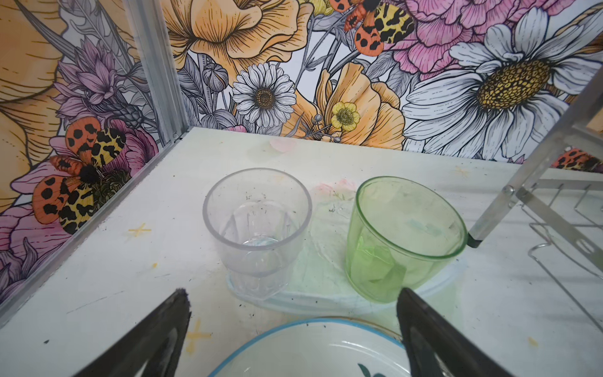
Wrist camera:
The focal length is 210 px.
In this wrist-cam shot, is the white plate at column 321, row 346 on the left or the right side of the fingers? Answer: Pretty sure it's right.
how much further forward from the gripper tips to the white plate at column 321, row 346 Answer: 2.6 centimetres ahead.
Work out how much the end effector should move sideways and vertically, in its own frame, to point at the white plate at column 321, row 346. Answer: The gripper should go 2.1 centimetres right and 8.3 centimetres down.
